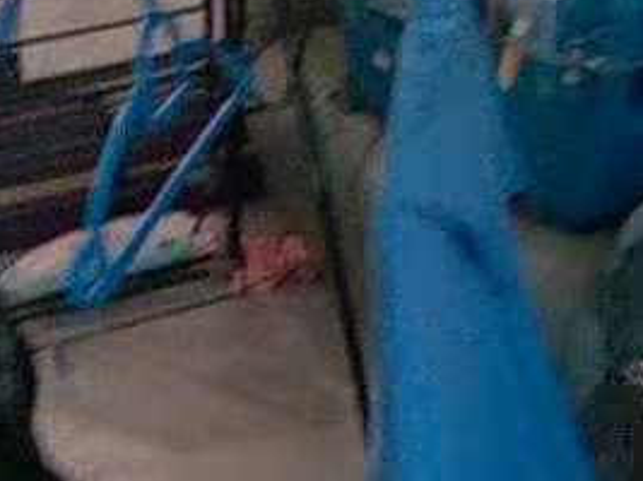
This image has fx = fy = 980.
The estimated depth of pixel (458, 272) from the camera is 599 millimeters.
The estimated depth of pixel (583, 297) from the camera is 903 millimeters.
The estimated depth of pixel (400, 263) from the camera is 586 millimeters.
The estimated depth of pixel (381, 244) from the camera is 607 millimeters.
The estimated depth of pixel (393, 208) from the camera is 588 millimeters.
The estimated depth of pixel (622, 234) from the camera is 851 millimeters.
